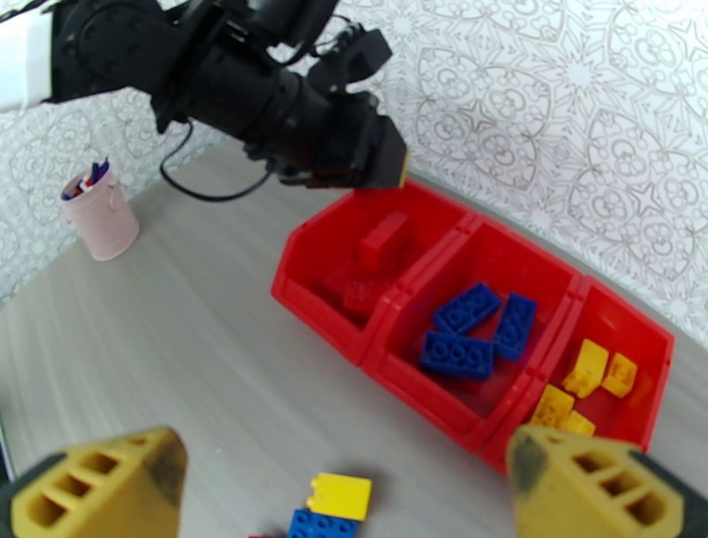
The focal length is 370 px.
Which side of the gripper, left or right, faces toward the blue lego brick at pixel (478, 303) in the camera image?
Right
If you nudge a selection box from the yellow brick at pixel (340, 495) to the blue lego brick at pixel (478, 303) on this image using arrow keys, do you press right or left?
Right
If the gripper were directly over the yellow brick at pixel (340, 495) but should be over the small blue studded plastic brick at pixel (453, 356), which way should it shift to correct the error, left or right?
Right
